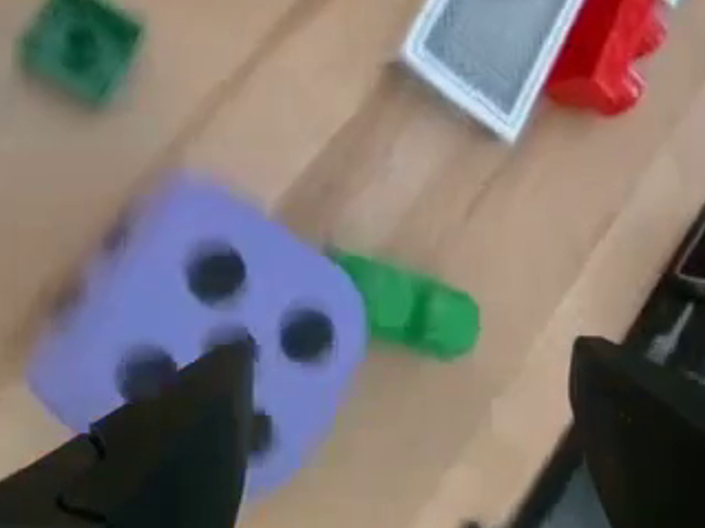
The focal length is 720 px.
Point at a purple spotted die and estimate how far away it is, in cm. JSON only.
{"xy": [206, 281], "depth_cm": 19.2}
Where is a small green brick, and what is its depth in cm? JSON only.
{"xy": [78, 49], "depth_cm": 23.4}
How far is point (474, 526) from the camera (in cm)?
32.4
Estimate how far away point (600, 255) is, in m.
0.353
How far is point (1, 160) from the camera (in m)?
0.240
